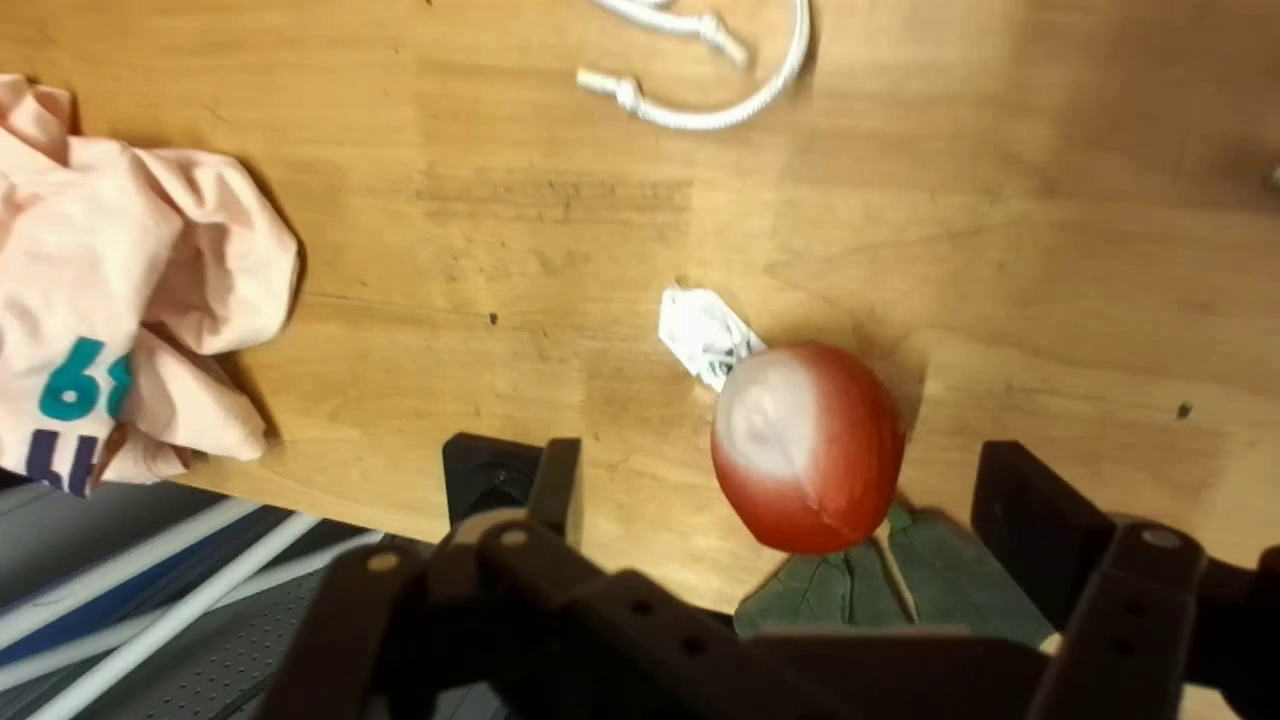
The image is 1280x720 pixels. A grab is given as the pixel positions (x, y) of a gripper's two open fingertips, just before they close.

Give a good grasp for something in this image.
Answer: [[684, 77], [684, 154]]

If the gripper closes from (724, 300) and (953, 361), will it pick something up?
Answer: No

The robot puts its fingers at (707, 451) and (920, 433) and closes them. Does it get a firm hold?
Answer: Yes

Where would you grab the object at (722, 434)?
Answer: [[700, 408], [917, 470]]

